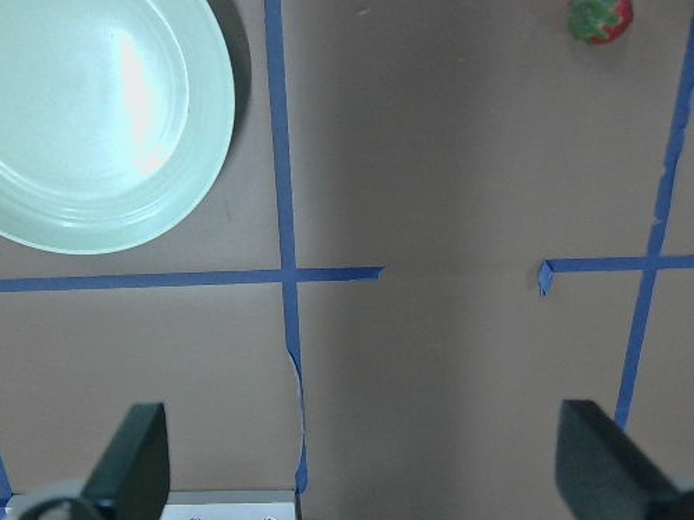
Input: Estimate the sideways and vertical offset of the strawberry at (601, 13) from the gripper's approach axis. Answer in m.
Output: It's 0.132 meters right and 0.125 meters up in the gripper's frame.
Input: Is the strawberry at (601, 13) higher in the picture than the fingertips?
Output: Yes.
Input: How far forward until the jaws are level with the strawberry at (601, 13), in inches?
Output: About 8.2 inches.
